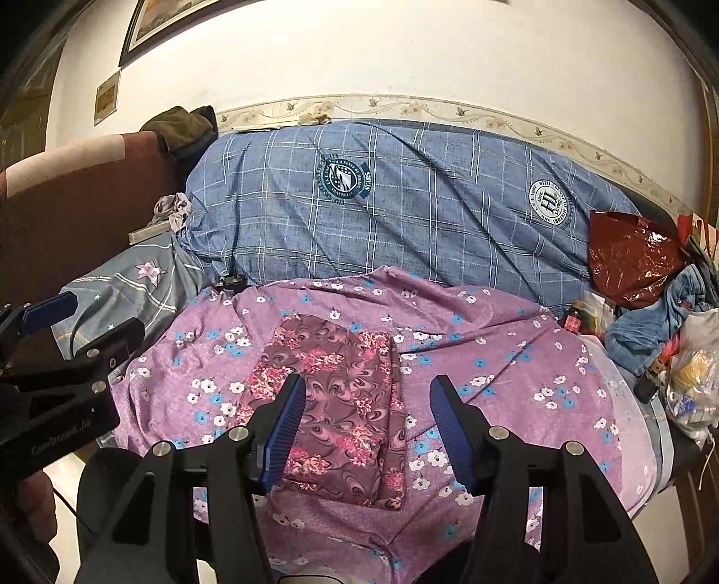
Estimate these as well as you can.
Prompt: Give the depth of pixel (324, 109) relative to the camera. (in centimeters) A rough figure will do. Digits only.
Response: 78

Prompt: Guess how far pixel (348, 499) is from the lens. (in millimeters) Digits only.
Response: 254

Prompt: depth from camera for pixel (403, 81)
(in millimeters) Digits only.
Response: 701

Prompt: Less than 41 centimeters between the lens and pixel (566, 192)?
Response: nope

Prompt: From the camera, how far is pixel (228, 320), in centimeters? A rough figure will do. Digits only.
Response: 52

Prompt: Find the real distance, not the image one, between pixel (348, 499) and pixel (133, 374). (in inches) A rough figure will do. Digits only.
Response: 16

